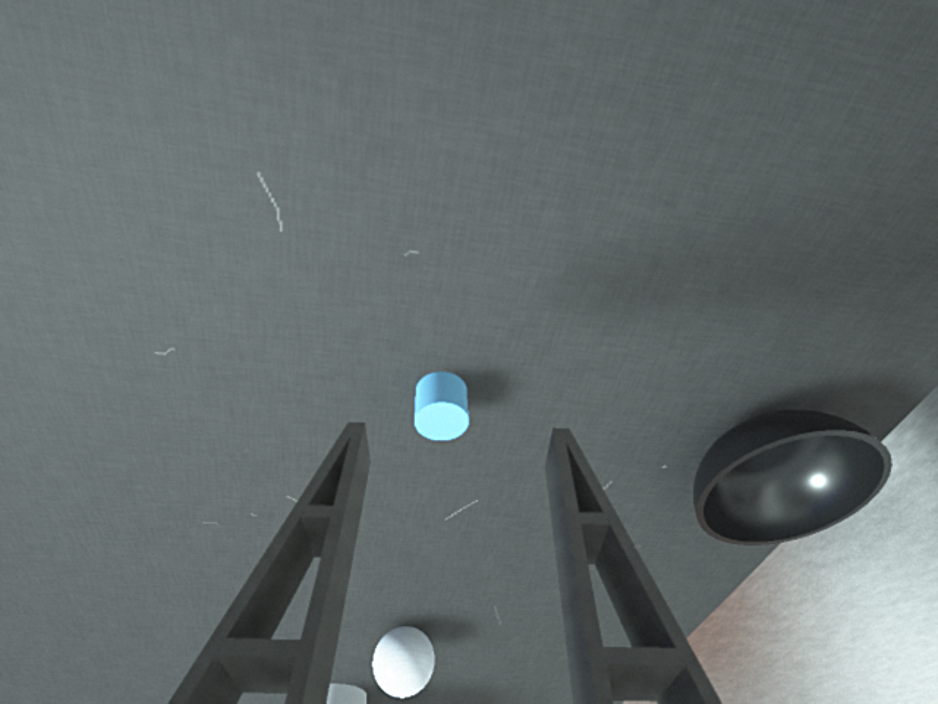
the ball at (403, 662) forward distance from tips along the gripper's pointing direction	3 centimetres
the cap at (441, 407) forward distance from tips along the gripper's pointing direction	5 centimetres
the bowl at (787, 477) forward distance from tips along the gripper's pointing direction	7 centimetres
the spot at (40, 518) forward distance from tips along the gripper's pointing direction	5 centimetres
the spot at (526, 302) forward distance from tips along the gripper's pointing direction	7 centimetres
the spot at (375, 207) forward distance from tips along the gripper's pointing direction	7 centimetres
